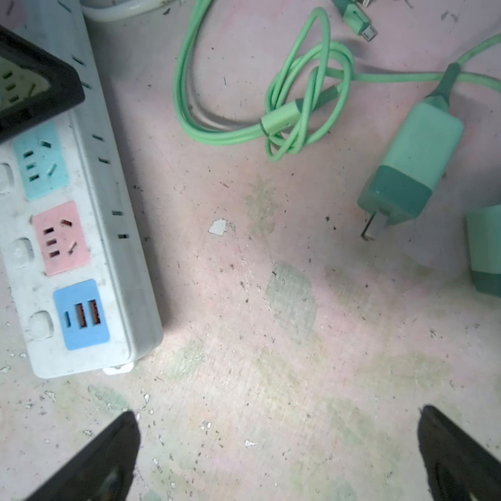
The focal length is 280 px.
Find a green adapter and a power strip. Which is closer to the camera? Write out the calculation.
Green adapter: pixel (397, 192), depth ≈ 13.1 cm
Power strip: pixel (57, 193), depth ≈ 16.0 cm
Compare the depths: 13.1 < 16.0
Closer to the camera: green adapter
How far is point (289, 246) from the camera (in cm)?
17.9
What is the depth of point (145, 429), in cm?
20.0
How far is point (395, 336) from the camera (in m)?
0.175
